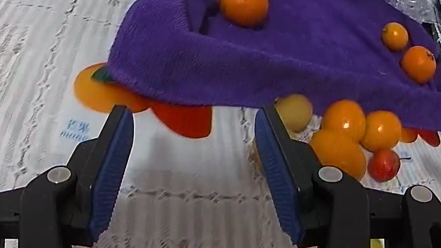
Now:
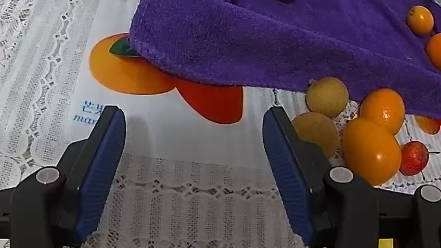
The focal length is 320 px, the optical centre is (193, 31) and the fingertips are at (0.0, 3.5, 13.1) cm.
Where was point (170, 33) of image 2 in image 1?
[143, 61]
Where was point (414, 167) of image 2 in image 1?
[386, 173]
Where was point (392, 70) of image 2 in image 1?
[355, 84]
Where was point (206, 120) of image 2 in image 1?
[177, 135]
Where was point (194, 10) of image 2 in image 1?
[164, 41]
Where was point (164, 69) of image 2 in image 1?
[138, 92]
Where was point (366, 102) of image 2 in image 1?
[326, 114]
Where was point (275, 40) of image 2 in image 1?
[237, 63]
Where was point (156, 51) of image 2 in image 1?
[129, 77]
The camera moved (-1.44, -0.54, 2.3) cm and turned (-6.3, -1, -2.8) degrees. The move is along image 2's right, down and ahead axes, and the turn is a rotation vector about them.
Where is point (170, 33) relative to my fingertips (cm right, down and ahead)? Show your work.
Same point in image 1: (143, 61)
Lens distortion: small
Corrected for the turn = (143, 61) rotated by (6.3, 1, 2.8) degrees = (148, 23)
Disparity in x = 148 − 170 = -22 px
Pixels from centre = 148 − 193 = -45 px
Depth = (focal length × move right − pixels from centre × move ahead) / disparity = (320 × (-1.44) − (-45) × 2.3) / (-22) = (-460.8 − (-103.5)) / (-22) = -357.3 / (-22) = 16.2 cm
Right of the camera = (x − centre x) × depth / focal length = (170 − 193) × 16.2 / 320 = -1.2 cm
Down from the camera = (y − centre y) × depth / focal length = (33 − 31) × 16.2 / 320 = 0.1 cm
From the fingertips = (right, down, depth) − fingertips = (-1.2, 0.1, 16.2) − (0.0, 3.5, 13.1) = (-1.2, -3.4, 3.1) cm
Would closing now pinch that exact spot? no
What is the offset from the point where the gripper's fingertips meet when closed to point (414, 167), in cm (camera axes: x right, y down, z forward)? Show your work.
Same point in image 1: (386, 173)
Lens distortion: too large to triangulate
Depth by eye ≈ 15.6 cm
Right of the camera ≈ 14.2 cm
Down from the camera ≈ 8.8 cm
From the fingertips = (right, down, depth) − fingertips = (14.2, 8.8, 15.6) − (0.0, 3.5, 13.1) = (14.2, 5.3, 2.5) cm
Would closing now pinch that exact spot? no
